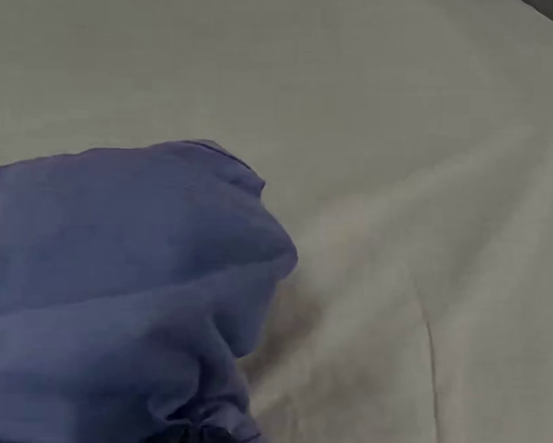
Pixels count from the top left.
point 184,440 vs point 45,137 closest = point 184,440
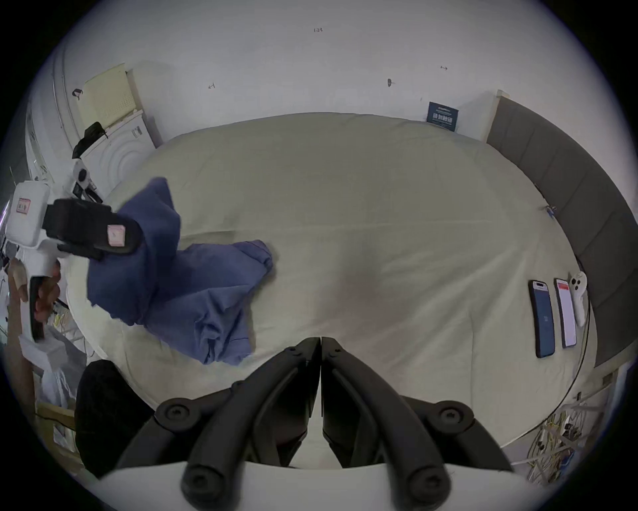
point 186,376 vs point 247,154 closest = point 186,376
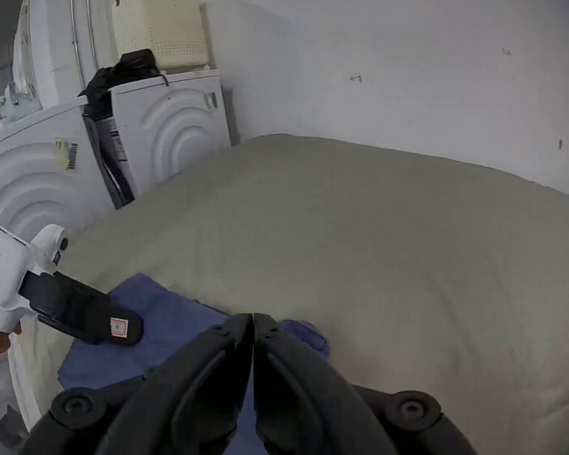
point 213,102 vs point 280,213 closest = point 280,213
